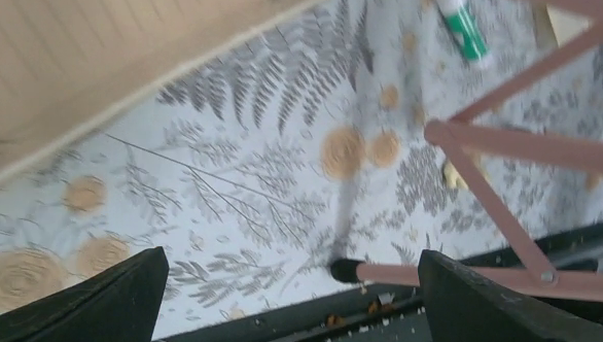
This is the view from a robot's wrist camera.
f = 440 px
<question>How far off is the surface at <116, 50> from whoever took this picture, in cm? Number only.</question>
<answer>22.6</answer>
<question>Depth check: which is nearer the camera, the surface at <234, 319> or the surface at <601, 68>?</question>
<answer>surface at <234, 319></answer>
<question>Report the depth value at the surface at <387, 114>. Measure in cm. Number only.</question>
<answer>34.2</answer>
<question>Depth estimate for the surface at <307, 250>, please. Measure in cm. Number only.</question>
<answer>32.7</answer>
